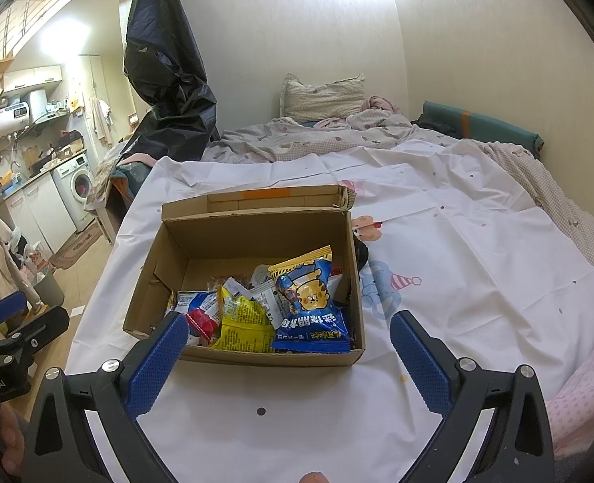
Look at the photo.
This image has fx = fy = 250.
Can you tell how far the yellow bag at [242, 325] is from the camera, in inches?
About 10.1 inches.
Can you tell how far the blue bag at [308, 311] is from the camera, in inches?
About 9.0 inches.
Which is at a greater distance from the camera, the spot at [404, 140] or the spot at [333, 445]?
The spot at [404, 140].
